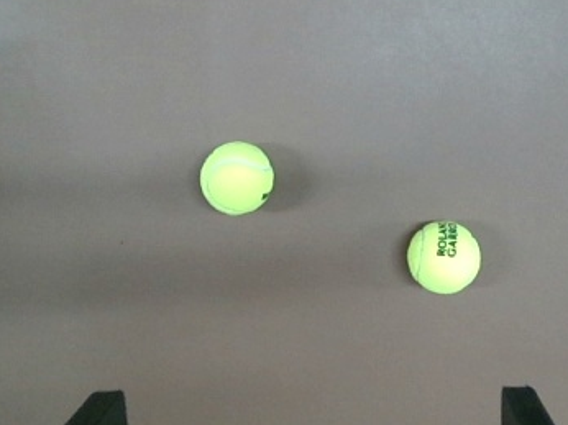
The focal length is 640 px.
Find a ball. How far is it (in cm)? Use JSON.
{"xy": [442, 251], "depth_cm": 58.0}
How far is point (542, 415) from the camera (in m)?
0.132
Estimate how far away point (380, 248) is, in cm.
64.2
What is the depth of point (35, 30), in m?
0.614
